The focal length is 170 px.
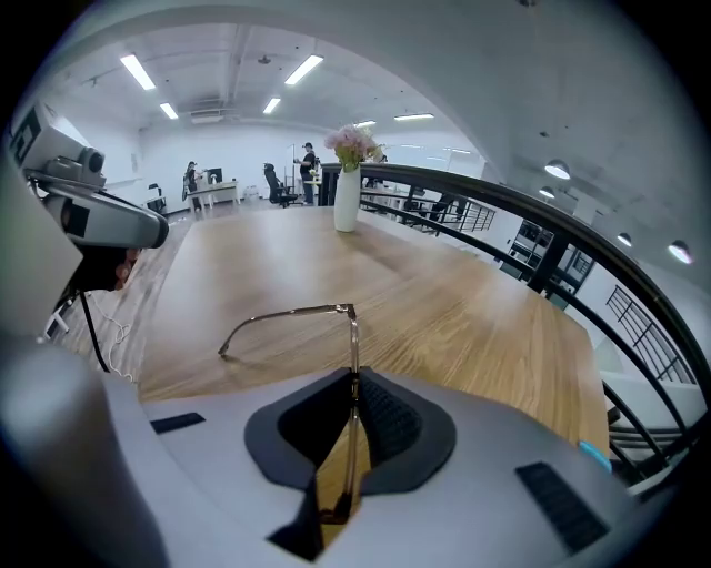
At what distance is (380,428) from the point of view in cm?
7.3

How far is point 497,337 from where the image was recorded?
0.21 meters

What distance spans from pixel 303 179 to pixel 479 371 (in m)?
4.77

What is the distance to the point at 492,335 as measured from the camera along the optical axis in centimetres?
21.2

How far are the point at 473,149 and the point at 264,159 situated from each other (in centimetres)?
595.9

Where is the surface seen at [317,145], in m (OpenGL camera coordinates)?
(-1.332, 4.769, -4.684)

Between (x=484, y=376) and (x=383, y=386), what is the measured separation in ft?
0.55

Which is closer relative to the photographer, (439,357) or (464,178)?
(439,357)

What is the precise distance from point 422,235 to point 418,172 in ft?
1.04

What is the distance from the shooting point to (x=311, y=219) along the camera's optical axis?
605 millimetres

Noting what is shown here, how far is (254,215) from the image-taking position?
593 mm

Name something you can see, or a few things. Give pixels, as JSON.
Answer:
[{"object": "glasses", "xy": [308, 311]}]

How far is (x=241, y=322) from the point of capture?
0.604 ft

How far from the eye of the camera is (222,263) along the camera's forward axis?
287 millimetres

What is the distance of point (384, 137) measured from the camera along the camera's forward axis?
4232 millimetres

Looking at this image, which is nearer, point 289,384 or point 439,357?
point 289,384

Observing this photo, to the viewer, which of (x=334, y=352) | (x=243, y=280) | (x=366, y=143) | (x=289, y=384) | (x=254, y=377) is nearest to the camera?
(x=289, y=384)

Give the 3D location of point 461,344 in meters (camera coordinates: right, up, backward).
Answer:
(0.140, -0.079, -0.195)
